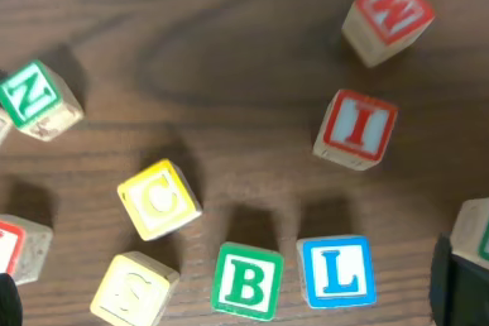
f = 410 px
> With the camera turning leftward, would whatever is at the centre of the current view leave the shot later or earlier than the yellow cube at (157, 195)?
Earlier
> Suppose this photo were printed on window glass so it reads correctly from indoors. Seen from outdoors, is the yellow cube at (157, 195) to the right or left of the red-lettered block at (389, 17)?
Right
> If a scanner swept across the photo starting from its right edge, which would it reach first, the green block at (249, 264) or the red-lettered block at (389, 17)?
The red-lettered block
